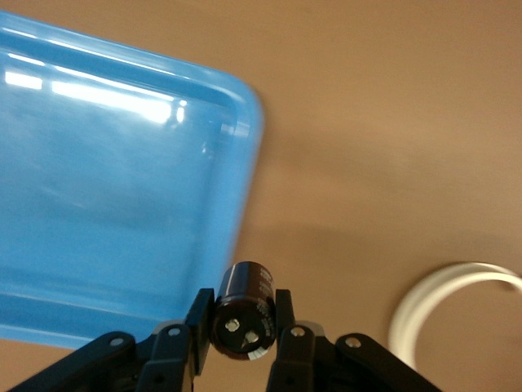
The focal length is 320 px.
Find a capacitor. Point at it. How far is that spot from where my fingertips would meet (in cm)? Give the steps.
Where the fingertips would meet: at (243, 319), depth: about 16.4 cm
Capacitor: at (243, 324), depth: about 13.7 cm
Forward = object depth - fingertip depth = 13.7 - 16.4 = -2.7 cm
Right of the fingertips: about 0.2 cm
Down from the fingertips: about -0.8 cm
Straight-line distance = sqrt(forward^2 + right^2 + down^2) = sqrt((-2.7)^2 + 0.2^2 + (-0.8)^2) = 2.8 cm
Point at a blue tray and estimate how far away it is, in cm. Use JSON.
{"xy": [129, 144], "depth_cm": 27.6}
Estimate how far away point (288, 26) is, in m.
0.266
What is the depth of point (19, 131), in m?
0.266
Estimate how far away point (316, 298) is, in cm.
32.8
